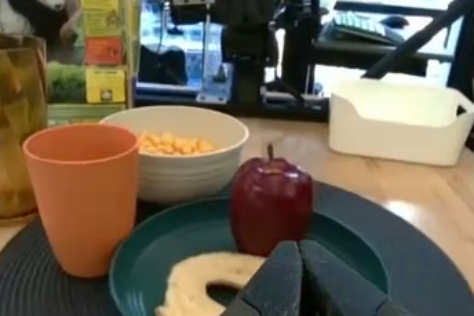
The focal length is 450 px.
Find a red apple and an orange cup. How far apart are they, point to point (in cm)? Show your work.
Red apple: at (272, 186), depth ~ 32.8 cm
Orange cup: at (81, 231), depth ~ 31.4 cm
Gap in the image plane ~ 13.8 cm
Depth gap = 32.8 - 31.4 = 1.4 cm
Total distance = sqrt(gap in the image plane**2 + depth gap**2) = sqrt(13.8**2 + 1.4**2) = 13.9 cm
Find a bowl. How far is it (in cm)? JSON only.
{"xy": [183, 177], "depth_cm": 40.2}
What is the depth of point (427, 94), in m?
0.693
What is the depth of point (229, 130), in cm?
50.0
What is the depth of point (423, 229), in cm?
45.5
